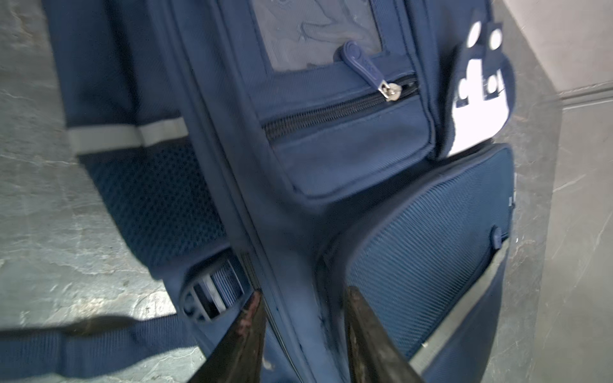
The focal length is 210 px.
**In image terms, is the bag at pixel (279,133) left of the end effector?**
Yes

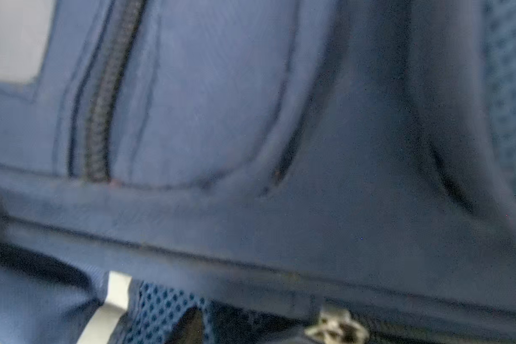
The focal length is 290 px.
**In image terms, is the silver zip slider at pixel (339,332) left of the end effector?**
No

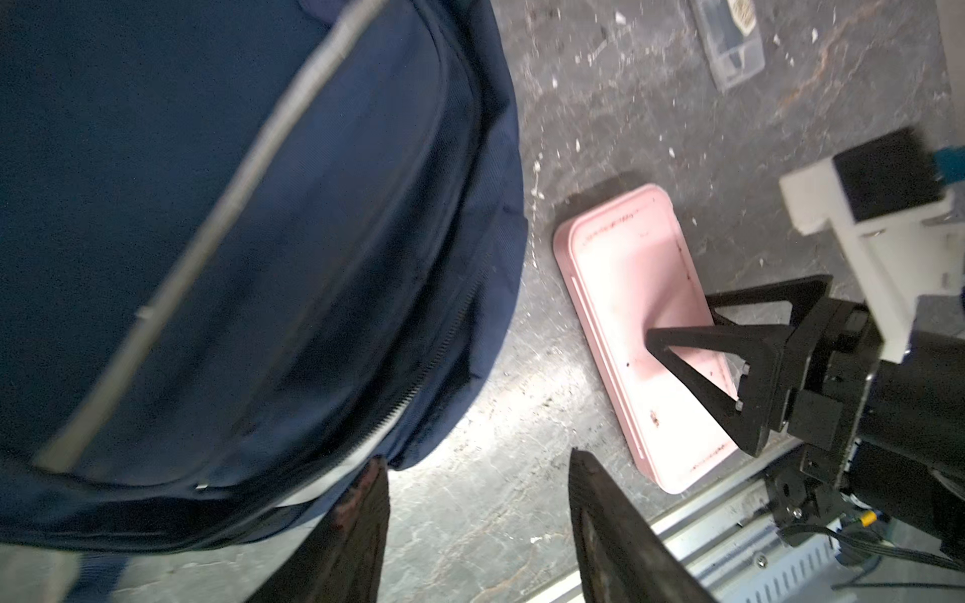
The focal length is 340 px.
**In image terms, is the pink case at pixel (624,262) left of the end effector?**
No

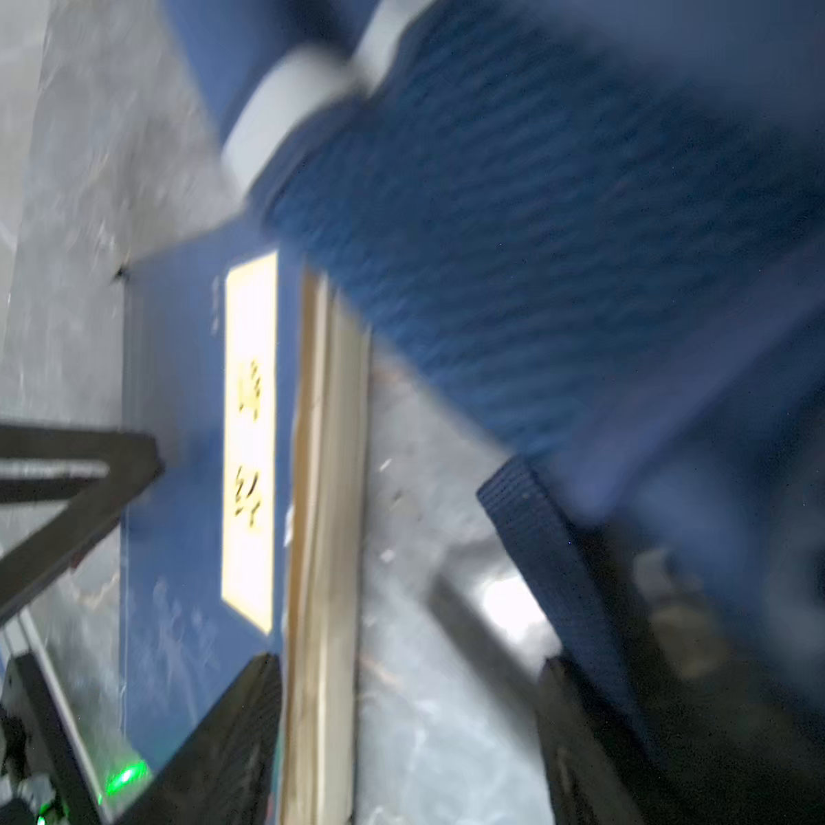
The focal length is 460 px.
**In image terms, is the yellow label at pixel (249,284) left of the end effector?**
Yes

